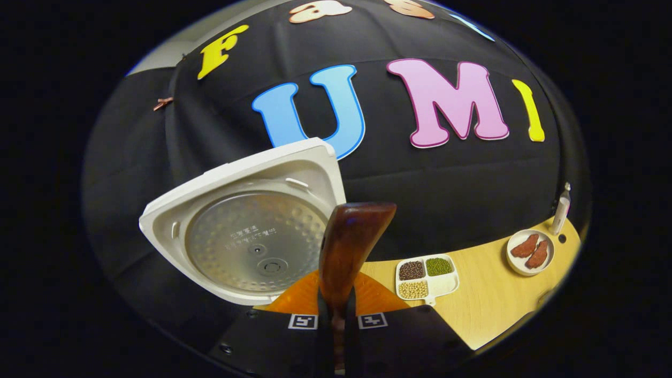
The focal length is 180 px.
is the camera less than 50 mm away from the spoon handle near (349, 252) No.
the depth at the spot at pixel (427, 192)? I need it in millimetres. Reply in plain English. That's 451 mm.
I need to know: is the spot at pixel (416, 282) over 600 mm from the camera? No.
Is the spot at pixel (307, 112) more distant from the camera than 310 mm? Yes.
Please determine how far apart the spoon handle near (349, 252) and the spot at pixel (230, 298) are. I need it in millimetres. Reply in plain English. Roughly 221 mm in a straight line.
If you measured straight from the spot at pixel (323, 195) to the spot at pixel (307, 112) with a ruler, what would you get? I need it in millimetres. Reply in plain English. Just about 354 mm.
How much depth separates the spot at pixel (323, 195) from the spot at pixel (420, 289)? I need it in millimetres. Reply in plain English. Looks like 136 mm.
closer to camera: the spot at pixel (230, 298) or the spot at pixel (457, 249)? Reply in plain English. The spot at pixel (230, 298) is in front.
